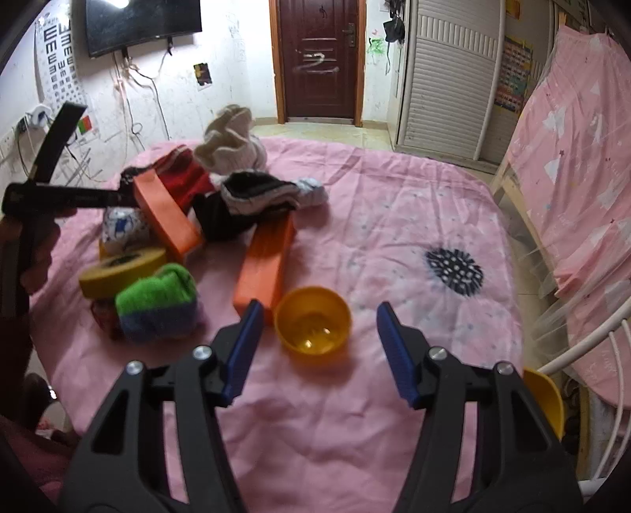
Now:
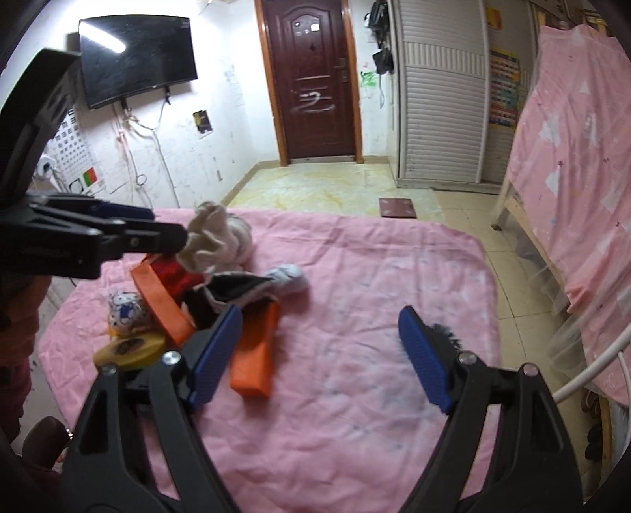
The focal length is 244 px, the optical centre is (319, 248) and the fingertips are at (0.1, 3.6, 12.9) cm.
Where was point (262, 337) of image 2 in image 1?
[278, 248]
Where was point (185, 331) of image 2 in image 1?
[191, 240]
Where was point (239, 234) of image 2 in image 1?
[257, 148]
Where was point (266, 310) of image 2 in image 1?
[284, 222]
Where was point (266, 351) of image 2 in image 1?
[282, 264]
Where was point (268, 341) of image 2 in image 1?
[284, 253]
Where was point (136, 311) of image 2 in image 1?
[134, 224]
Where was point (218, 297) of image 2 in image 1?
[236, 194]
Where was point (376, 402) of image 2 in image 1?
[407, 317]
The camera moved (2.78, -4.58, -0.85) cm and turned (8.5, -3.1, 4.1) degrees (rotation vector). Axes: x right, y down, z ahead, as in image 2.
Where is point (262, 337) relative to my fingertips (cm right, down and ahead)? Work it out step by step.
Same point in image 1: (278, 248)
Lens distortion: too large to triangulate
Estimated depth ≈ 17.1 cm
Right of the camera ≈ -4.3 cm
Down from the camera ≈ 6.7 cm
Offset = (right, down, depth) - fingertips = (-4.3, 6.7, 17.1) - (0.1, 3.6, 12.9) = (-4.4, 3.1, 4.2) cm
If I closed now, would that point be between the fingertips? no
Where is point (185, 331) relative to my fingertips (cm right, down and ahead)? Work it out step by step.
Same point in image 1: (191, 240)
Lens distortion: too large to triangulate
Estimated depth ≈ 17.7 cm
Right of the camera ≈ -11.5 cm
Down from the camera ≈ 7.1 cm
Offset = (right, down, depth) - fingertips = (-11.5, 7.1, 17.7) - (0.1, 3.6, 12.9) = (-11.6, 3.5, 4.8) cm
If I closed now, would that point be between the fingertips? no
